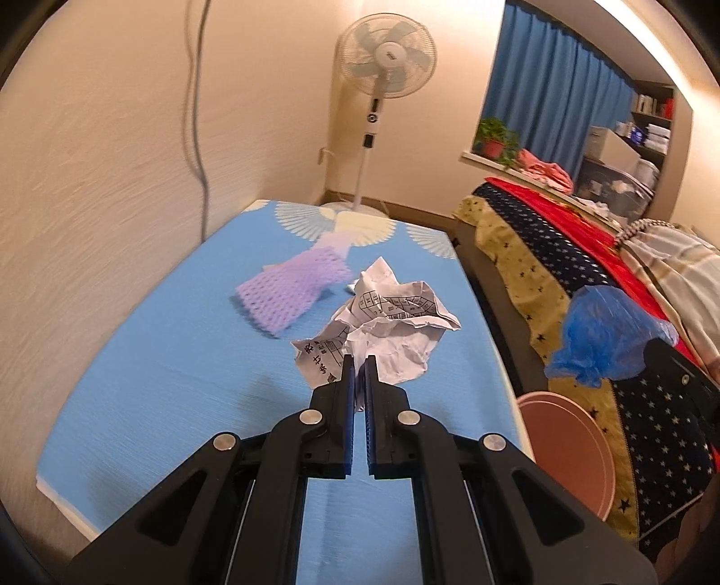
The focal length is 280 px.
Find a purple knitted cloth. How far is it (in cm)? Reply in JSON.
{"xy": [281, 293], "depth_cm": 32.2}
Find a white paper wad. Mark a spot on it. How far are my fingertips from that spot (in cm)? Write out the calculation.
Where the fingertips would meet: pixel (360, 366), depth: about 13.1 cm
White paper wad: pixel (393, 321), depth: about 14.1 cm
Ahead = object depth - fingertip depth = 14.1 - 13.1 = 1.0 cm
Right of the fingertips: about 1.7 cm
Down from the fingertips: about -2.1 cm
Total distance = sqrt(ahead^2 + right^2 + down^2) = sqrt(1.0^2 + 1.7^2 + (-2.1)^2) = 2.9 cm
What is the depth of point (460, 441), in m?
0.072
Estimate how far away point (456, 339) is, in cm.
34.6
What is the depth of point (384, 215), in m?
1.500
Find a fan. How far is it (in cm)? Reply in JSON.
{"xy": [383, 64], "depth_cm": 85.9}
